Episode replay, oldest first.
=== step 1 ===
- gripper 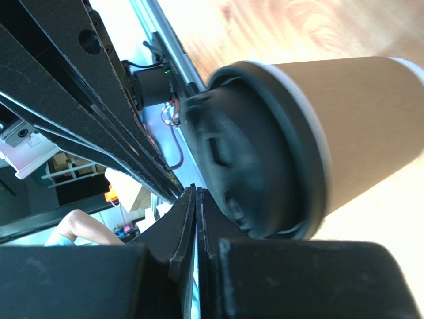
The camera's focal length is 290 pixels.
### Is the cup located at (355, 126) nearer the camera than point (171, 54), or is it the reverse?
The cup located at (355, 126)

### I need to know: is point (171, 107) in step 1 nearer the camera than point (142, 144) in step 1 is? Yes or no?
No

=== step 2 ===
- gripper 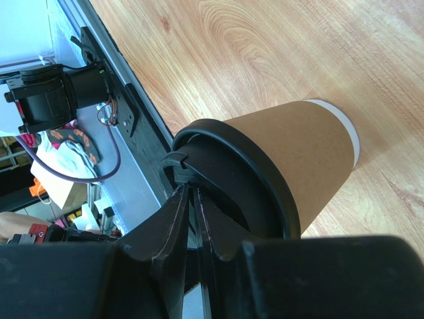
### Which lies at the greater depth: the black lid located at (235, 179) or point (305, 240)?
The black lid located at (235, 179)

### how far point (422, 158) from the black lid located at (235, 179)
11.0 centimetres

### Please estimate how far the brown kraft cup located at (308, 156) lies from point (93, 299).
12.6 centimetres

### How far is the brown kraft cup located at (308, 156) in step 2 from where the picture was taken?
14.0 centimetres

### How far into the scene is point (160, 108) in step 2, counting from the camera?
37.7 centimetres

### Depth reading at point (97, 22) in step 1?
14.0 centimetres

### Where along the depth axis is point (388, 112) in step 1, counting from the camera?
12.7 centimetres

